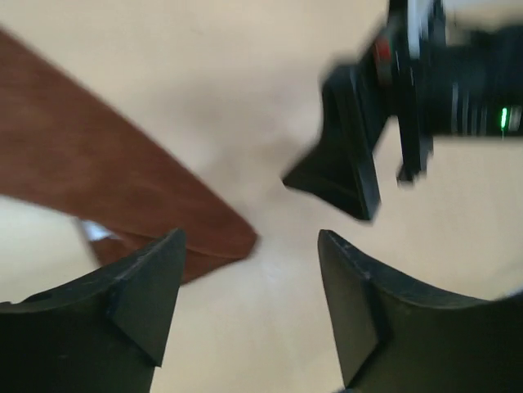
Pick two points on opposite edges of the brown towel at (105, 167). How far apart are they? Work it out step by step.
Actual size ~ 9.1 cm
Opposite edges: (71, 215), (135, 127)
Size in the image = sqrt((135 - 71)**2 + (215 - 127)**2) = 109 px
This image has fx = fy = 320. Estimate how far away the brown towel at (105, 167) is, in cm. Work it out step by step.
Distance = focal length * actual size / size in the image = 320 * 9.1 / 109 = 26.7 cm
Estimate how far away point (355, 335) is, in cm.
9.3
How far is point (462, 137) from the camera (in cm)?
17.4
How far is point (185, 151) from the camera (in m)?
0.299
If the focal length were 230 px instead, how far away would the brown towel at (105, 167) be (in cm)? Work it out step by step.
Distance = focal length * actual size / size in the image = 230 * 9.1 / 109 = 19.2 cm
